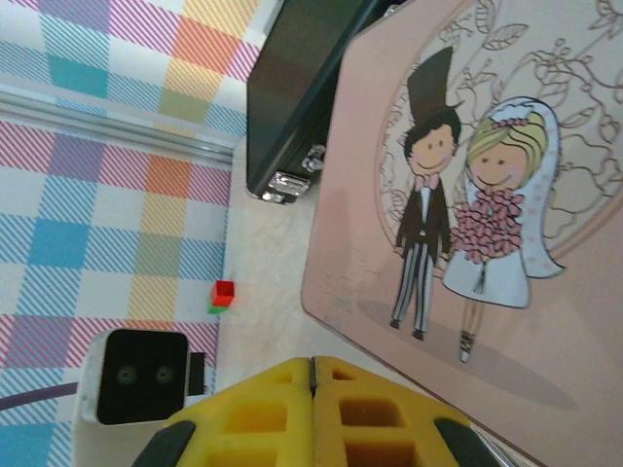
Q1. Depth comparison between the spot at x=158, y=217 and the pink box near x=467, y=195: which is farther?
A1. spot at x=158, y=217

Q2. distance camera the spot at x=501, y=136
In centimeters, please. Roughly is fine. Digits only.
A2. 13

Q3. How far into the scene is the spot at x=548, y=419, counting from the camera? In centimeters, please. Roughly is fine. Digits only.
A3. 11

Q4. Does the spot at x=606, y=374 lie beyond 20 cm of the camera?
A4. no

